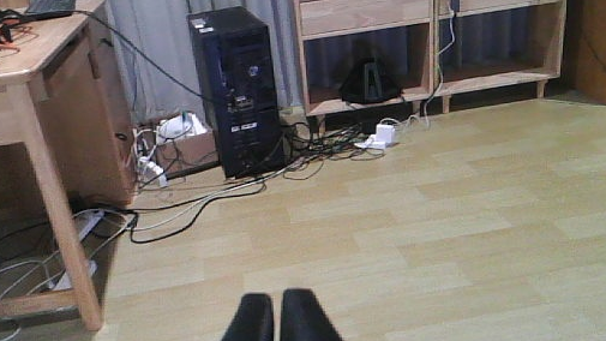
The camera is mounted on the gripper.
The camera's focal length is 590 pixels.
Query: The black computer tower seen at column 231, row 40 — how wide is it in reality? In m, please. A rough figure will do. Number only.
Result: 0.3
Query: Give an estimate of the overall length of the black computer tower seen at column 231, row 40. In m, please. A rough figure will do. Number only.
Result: 0.7
